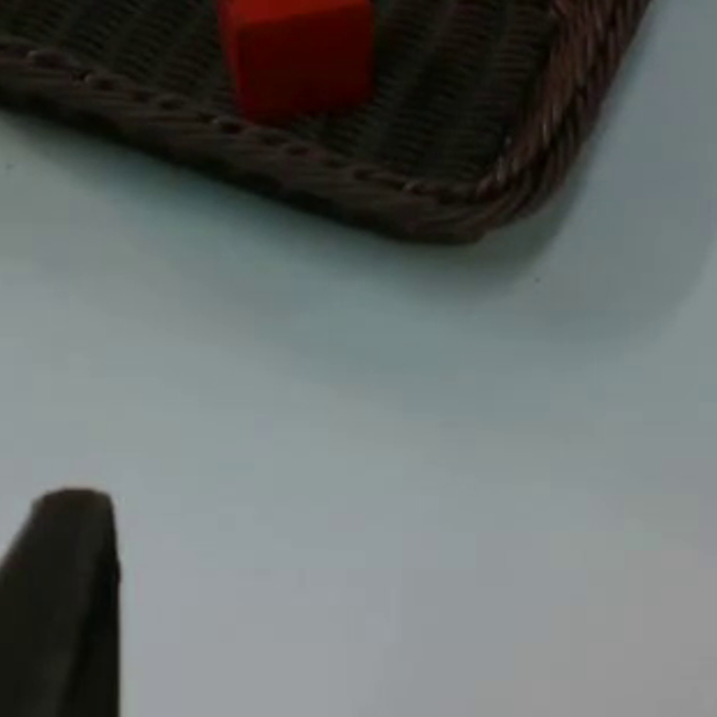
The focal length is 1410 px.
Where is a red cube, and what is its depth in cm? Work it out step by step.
Location: (294, 21)
Edges: (221, 37), (374, 8)
Apparent size = √((374 - 221)² + (37 - 8)²) = 156 px
True size ≈ 5.5 cm
Depth = focal length · true size / apparent size = 1410 · 5.5 / 156 = 49.7 cm
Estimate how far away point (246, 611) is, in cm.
41.4
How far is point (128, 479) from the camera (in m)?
0.445
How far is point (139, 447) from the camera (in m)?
0.453
